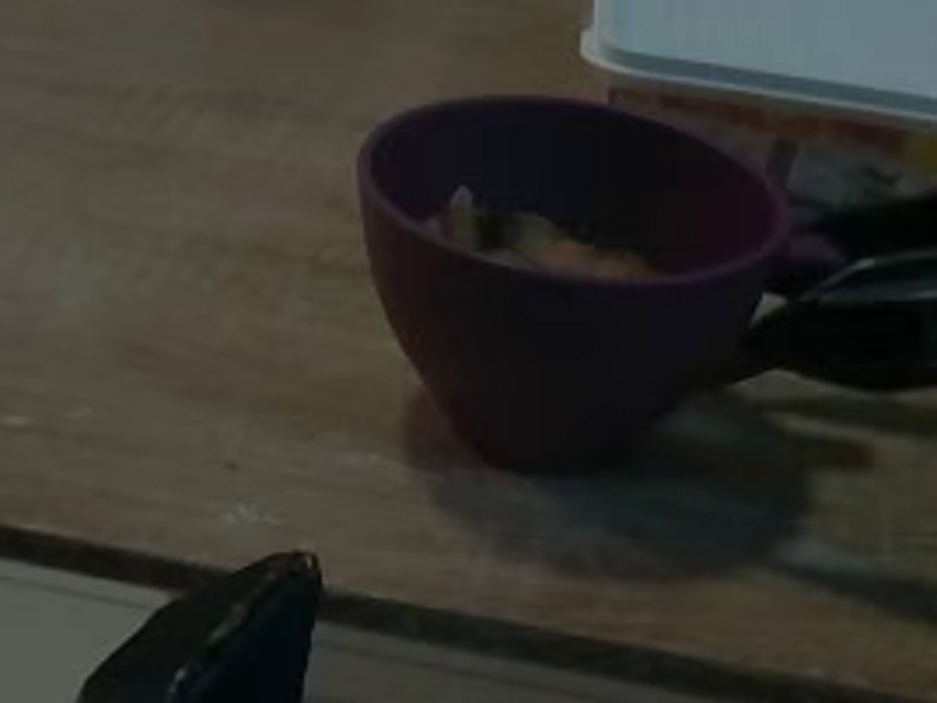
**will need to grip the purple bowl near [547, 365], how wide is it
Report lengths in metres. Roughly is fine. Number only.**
0.08

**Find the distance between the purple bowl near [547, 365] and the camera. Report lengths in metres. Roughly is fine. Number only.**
0.29

